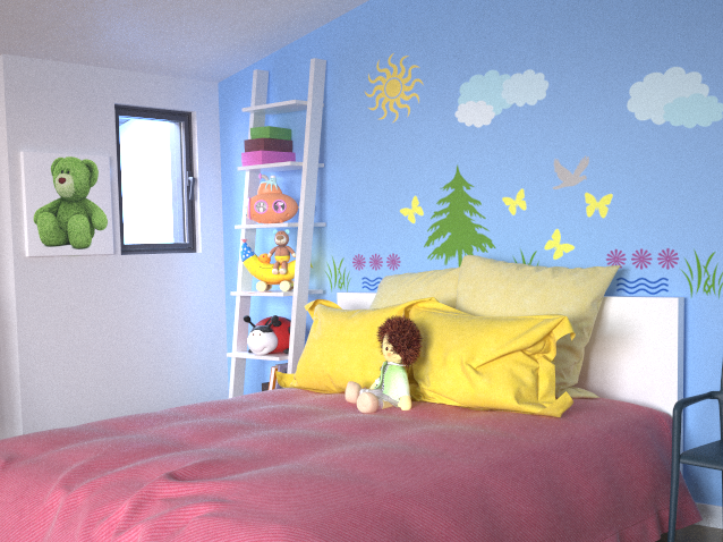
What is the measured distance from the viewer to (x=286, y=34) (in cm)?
462

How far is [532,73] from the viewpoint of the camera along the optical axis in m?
3.96

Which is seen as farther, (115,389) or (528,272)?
(115,389)

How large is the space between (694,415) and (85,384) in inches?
100

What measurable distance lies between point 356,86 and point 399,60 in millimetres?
252

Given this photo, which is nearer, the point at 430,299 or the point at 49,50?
the point at 430,299

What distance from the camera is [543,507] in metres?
2.72

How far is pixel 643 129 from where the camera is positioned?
3.69 meters

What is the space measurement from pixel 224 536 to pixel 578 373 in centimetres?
185

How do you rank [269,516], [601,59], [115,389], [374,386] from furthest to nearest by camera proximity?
1. [115,389]
2. [601,59]
3. [374,386]
4. [269,516]

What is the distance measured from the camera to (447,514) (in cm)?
243

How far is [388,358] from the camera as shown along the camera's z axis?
3406 mm

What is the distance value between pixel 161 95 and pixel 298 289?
1182mm

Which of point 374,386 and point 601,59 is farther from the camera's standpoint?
point 601,59

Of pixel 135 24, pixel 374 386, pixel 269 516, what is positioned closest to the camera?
pixel 269 516

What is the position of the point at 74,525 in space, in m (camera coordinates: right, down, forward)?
(-0.70, 0.62, 2.36)

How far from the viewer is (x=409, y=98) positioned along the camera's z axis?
4.33 m

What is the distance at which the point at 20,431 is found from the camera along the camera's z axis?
13.7ft

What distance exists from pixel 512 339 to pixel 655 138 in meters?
0.95

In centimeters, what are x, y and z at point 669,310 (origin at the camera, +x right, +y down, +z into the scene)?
(106, 14, 355)

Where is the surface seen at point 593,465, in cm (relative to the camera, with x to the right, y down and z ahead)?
(69, 58, 301)

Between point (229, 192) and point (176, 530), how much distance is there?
3034 millimetres

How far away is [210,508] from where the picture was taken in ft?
7.28
